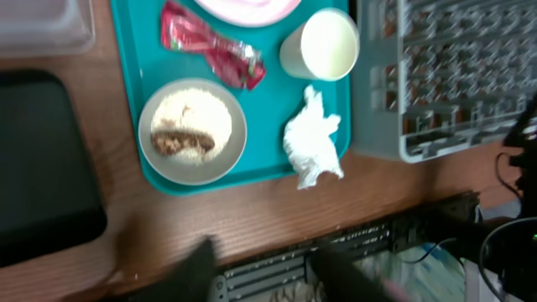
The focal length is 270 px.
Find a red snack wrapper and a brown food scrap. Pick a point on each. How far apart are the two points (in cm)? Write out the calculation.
Red snack wrapper: pixel (187, 34), depth ≈ 31.5 cm
Brown food scrap: pixel (170, 141), depth ≈ 31.8 cm
Offset across the image ≈ 12.5 cm
Depth offset = 31.8 − 31.5 = 0.3 cm
Distance = √(offset across the image² + depth offset²) = √(12.5² + 0.3²) = 12.5 cm
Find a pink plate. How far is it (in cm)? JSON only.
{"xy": [245, 13], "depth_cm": 33.7}
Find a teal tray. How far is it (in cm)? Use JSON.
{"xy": [155, 66], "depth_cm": 32.3}
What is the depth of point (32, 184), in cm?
29.8
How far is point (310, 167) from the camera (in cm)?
34.2
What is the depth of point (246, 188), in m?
0.40
